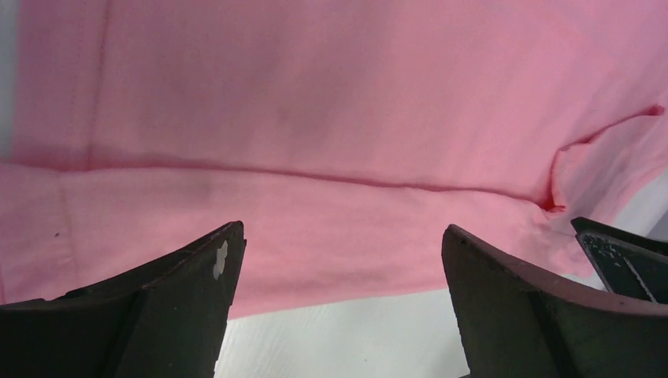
estimated depth of the spot at (344, 54): 16.2 cm
greater camera distance (the spot at (410, 234), the spot at (391, 122)): the spot at (410, 234)
distance between the spot at (391, 122) and the spot at (27, 283): 18.9 cm
the spot at (486, 362) range from camera: 10.3 cm
distance from camera to the spot at (212, 264): 11.5 cm
range the spot at (328, 264) to the spot at (410, 234): 6.9 cm
